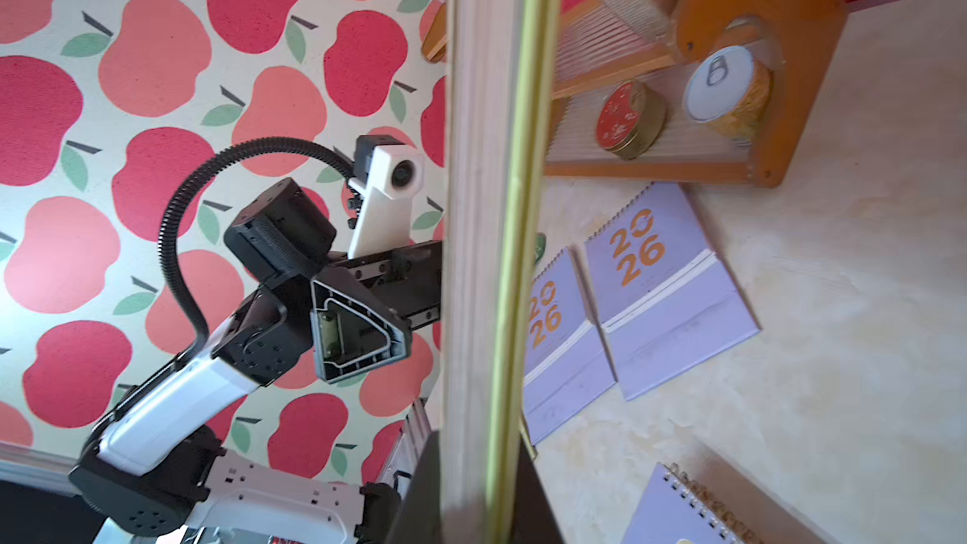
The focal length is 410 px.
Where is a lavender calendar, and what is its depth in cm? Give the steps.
Pixel: (673, 312)
Edges: (597, 315), (715, 253)
Size in the image = √((715 − 597)² + (315 − 253)²) = 133 px
Actual size ≈ 15.2 cm
Depth = focal length × actual size / size in the image = 410 × 15.2 / 133 = 46.9 cm
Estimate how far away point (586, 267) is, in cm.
58.9
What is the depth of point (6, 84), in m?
0.625
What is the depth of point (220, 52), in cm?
70.6
